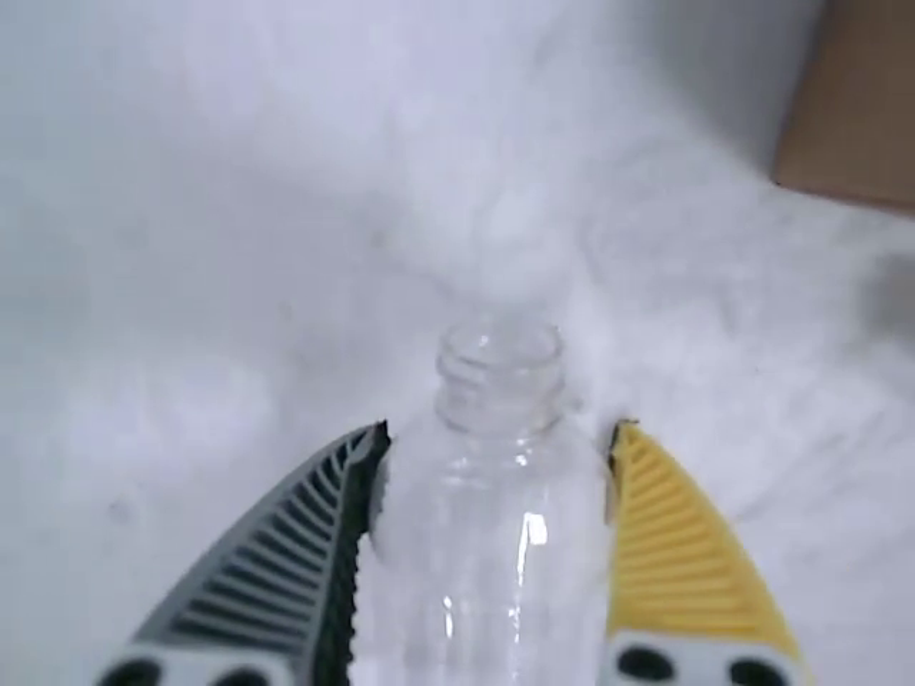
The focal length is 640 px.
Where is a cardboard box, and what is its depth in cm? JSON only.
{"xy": [847, 146], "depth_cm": 10.7}
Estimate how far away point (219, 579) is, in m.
0.087
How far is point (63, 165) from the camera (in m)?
0.129
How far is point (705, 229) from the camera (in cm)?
13.5
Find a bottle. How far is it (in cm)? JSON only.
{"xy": [491, 535], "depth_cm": 11.4}
